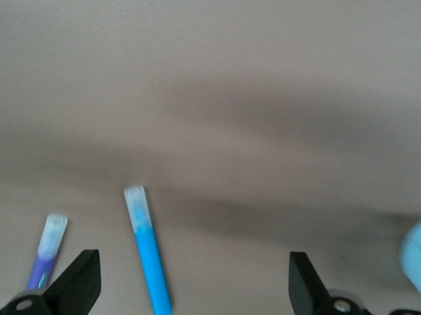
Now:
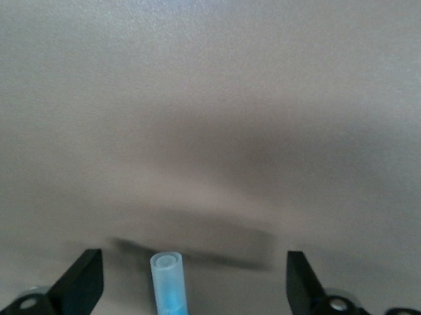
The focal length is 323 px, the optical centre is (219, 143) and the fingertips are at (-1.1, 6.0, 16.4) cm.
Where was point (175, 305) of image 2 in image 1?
[142, 219]
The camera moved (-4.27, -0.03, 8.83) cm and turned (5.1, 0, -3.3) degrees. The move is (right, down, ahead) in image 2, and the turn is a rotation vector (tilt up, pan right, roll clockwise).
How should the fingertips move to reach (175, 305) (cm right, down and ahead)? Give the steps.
In image 1: (142, 219)
Lens distortion: small
With the camera's turn undone = (142, 219) rotated by (-5.1, 0, 3.3) degrees = (135, 245)
Parallax in y = 245 - 305 = -60 px
Pixels from centre = 245 - 143 = 102 px
Depth = (focal length * move down - pixels from centre * move ahead) / parallax = (323 * (-0.03) - 102 * 8.83) / (-60) = (-9.69 - 900.66) / (-60) = -910.35 / (-60) = 15.2 cm
Right of the camera = (x - centre x) * depth / focal length = (175 - 219) * 15.2 / 323 = -2.1 cm
Down from the camera = (y - centre y) * depth / focal length = (305 - 143) * 15.2 / 323 = 7.6 cm
Offset = (right, down, depth) - fingertips = (-2.1, 7.6, 15.2) - (-1.1, 6.0, 16.4) = (-1.0, 1.6, -1.2) cm
Between the fingers? maybe
